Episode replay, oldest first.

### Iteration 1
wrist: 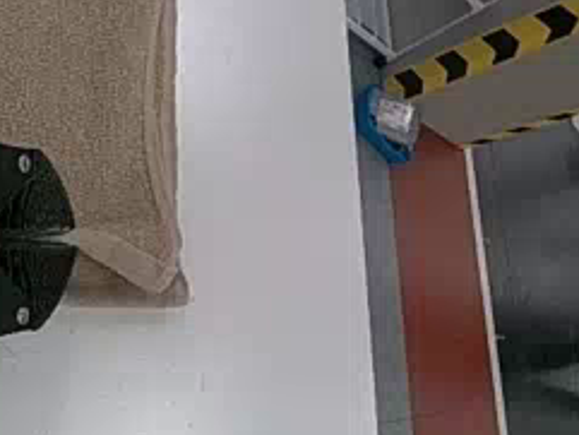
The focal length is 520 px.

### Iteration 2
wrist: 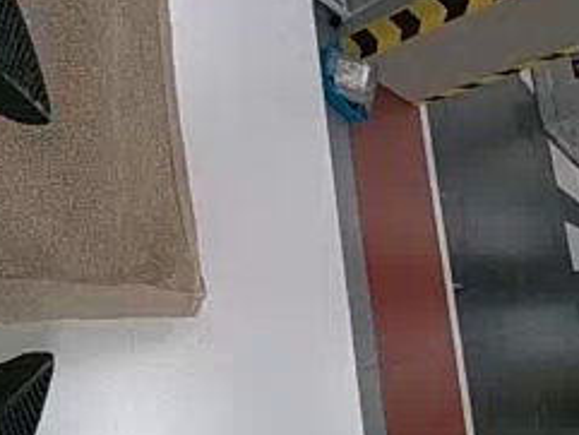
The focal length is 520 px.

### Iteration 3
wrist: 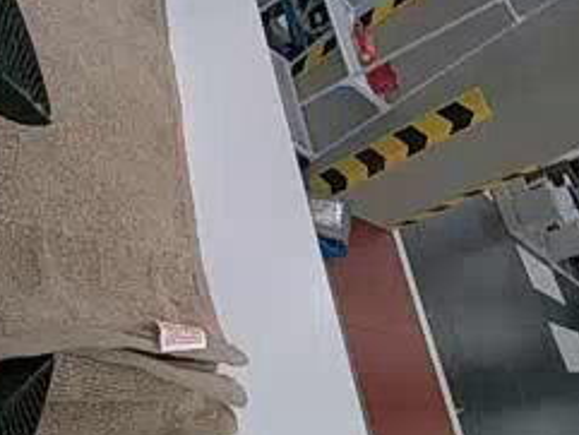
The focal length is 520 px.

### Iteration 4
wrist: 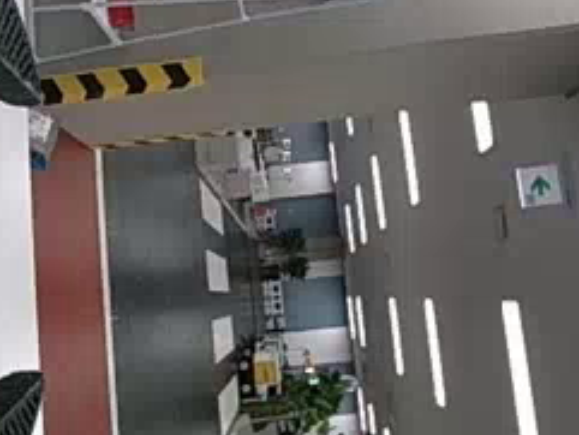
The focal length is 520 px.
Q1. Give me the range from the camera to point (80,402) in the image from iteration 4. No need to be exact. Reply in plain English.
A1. Point (80,402) in the image from iteration 4 sits 2.5m from the camera.

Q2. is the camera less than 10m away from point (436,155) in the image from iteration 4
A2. Yes.

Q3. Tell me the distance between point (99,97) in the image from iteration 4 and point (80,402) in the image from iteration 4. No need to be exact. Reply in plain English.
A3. From point (99,97) in the image from iteration 4 to point (80,402) in the image from iteration 4 it is 1.5m.

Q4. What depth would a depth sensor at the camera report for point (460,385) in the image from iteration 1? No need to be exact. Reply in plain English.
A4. The distance between the lens and point (460,385) in the image from iteration 1 is 2.3m.

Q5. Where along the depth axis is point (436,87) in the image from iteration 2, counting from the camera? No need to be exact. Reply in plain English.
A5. The range from the camera to point (436,87) in the image from iteration 2 is 2.7m.

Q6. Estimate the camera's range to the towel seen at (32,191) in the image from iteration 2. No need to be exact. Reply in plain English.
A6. Looking through the camera, the towel seen at (32,191) in the image from iteration 2 is about 0.2m away.

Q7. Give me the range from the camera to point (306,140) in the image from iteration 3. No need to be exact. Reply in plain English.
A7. In camera coordinates, point (306,140) in the image from iteration 3 has a depth of 2.4m.

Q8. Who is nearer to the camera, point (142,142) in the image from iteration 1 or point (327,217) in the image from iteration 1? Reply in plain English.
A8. The nearer to the camera, of point (142,142) in the image from iteration 1 and point (327,217) in the image from iteration 1, is point (142,142) in the image from iteration 1.

